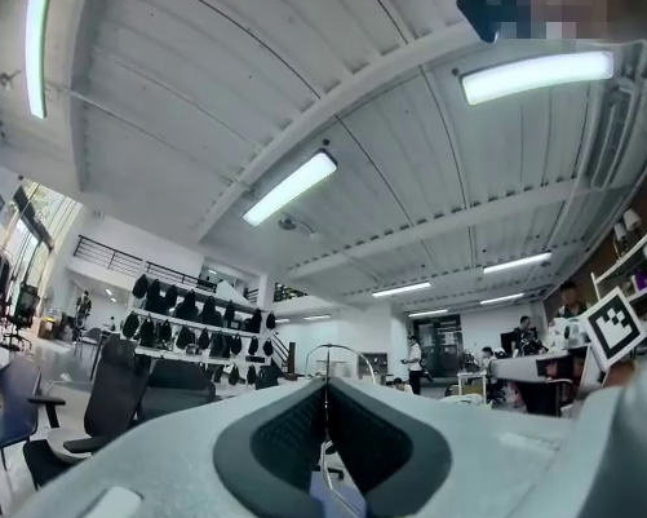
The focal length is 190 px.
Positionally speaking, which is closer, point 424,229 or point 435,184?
point 435,184

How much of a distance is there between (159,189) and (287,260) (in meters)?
2.365

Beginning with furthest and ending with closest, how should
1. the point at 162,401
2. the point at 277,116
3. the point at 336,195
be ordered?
the point at 336,195, the point at 277,116, the point at 162,401

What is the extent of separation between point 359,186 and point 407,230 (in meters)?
1.029

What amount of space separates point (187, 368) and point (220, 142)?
74.41 inches

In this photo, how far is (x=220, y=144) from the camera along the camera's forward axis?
1.625m

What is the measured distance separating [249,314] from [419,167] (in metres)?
3.118

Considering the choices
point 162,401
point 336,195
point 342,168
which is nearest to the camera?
point 162,401

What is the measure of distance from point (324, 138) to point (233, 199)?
115.6 cm

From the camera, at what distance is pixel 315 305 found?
508.0 centimetres

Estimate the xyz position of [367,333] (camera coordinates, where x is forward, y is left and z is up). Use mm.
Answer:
(4974, -1198, -2029)

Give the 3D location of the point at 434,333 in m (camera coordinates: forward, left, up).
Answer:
(5.168, -3.398, -2.225)

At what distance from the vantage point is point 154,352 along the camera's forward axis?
1557 millimetres

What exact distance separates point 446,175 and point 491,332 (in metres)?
5.359

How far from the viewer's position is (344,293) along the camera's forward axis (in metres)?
4.979

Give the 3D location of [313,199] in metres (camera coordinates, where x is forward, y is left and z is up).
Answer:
(2.302, 0.123, 0.709)

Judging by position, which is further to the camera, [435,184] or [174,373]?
[435,184]

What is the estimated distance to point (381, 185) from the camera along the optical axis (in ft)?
6.681

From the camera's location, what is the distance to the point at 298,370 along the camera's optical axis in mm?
5492

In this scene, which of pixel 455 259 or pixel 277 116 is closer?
pixel 277 116

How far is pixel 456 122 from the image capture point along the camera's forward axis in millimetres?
1301

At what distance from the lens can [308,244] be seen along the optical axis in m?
3.189

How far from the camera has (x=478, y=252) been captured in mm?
3013
